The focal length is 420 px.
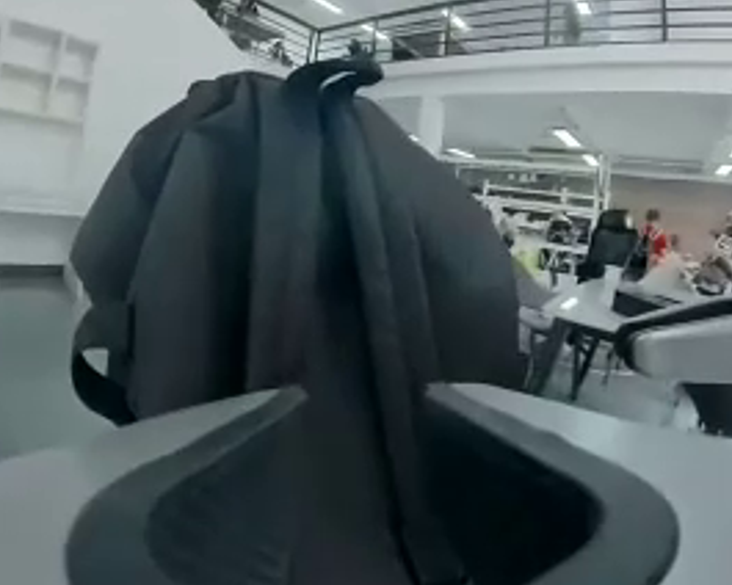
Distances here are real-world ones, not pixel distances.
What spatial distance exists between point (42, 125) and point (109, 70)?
2.016 ft

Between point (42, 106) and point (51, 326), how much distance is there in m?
1.42

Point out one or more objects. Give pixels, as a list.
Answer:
- backpack (274, 230)

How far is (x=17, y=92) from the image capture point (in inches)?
75.37

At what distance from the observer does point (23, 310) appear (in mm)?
2019

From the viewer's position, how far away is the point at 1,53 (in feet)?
5.69

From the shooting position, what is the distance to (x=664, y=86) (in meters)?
2.72

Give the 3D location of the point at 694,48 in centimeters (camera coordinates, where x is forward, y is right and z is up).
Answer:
(251.7, 277.4, 185.3)

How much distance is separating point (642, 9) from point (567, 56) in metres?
0.99

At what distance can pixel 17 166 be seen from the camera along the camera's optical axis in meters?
2.07

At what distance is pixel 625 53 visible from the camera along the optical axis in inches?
110.39

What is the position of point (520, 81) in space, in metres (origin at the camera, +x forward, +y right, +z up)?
(3.391, 1.470, 1.908)

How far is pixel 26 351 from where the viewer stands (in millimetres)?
1681

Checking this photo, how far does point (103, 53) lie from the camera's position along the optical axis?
2.25 meters

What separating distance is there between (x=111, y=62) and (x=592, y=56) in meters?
3.88
